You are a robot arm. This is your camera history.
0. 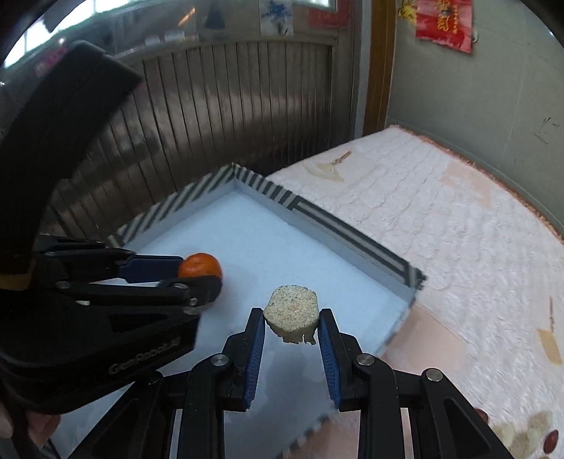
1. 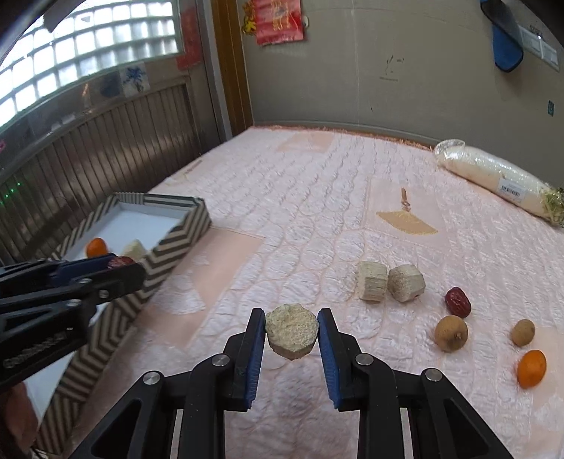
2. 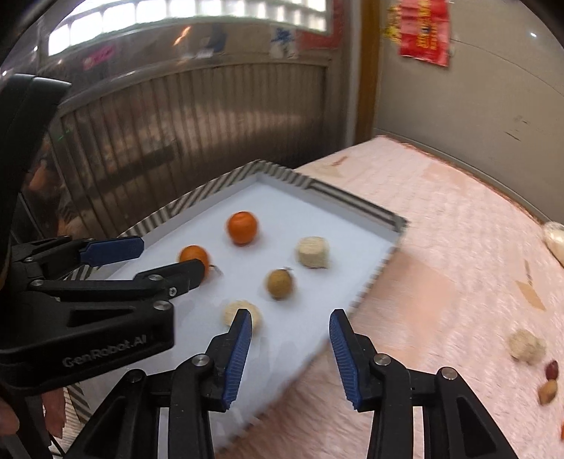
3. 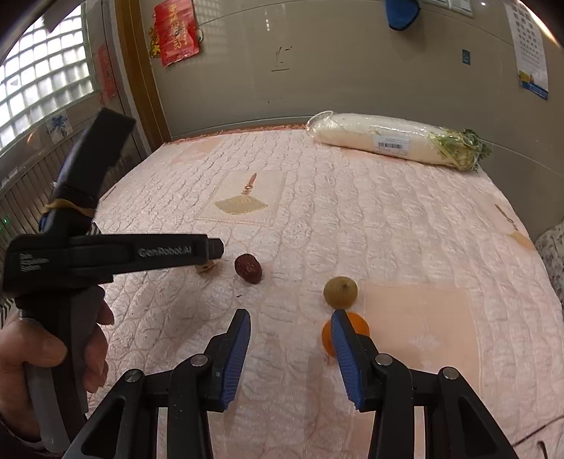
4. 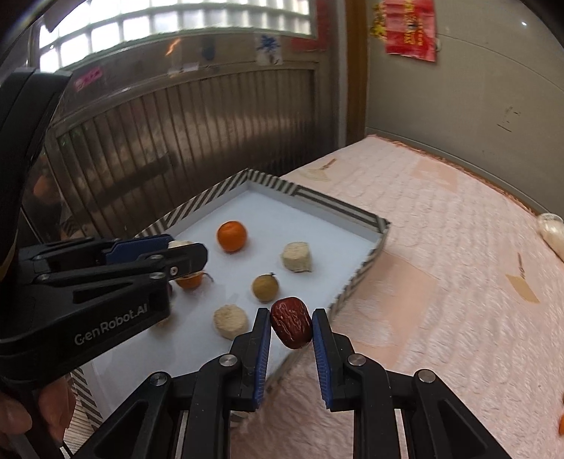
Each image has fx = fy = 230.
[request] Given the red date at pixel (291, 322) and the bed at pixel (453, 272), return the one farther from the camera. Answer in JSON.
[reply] {"estimate": "bed"}
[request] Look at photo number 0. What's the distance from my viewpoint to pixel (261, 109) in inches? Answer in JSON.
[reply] {"estimate_in": 15.4}
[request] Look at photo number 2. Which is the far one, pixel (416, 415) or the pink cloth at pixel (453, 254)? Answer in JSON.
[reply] {"estimate": "pink cloth at pixel (453, 254)"}
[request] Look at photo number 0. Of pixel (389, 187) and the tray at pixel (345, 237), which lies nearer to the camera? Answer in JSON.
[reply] {"estimate": "tray at pixel (345, 237)"}
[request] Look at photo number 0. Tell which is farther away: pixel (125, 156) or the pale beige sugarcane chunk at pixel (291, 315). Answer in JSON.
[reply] {"estimate": "pixel (125, 156)"}
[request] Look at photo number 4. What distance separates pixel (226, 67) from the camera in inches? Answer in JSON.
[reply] {"estimate_in": 13.7}
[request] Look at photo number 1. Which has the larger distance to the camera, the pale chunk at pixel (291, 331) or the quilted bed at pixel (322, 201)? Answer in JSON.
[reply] {"estimate": "quilted bed"}
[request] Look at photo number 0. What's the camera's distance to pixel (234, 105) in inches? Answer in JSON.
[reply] {"estimate_in": 13.8}
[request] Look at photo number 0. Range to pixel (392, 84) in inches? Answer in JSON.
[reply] {"estimate_in": 21.0}
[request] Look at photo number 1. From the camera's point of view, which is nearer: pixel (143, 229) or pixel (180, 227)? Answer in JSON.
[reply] {"estimate": "pixel (180, 227)"}
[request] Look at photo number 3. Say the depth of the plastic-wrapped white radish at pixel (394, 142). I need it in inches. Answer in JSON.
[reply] {"estimate_in": 12.8}
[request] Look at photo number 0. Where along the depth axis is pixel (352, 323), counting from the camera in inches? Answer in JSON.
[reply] {"estimate_in": 5.8}
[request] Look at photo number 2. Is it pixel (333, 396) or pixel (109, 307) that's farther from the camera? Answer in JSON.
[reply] {"estimate": "pixel (333, 396)"}
